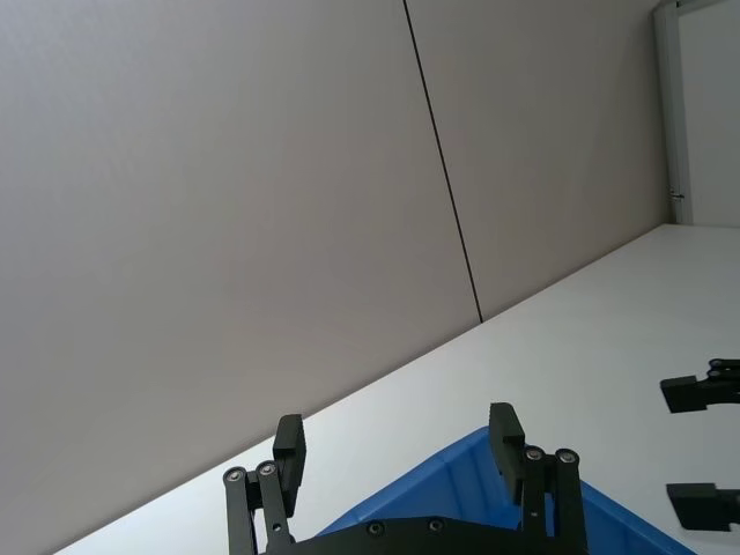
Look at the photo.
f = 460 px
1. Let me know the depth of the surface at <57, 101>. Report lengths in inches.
15.6 inches
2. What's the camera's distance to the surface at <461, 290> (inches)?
24.5 inches
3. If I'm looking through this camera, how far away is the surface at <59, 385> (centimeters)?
42.0 centimeters
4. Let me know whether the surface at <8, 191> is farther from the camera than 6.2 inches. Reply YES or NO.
YES
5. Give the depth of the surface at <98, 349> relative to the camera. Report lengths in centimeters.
43.1 centimeters
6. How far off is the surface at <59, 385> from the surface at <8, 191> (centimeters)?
18.0 centimeters
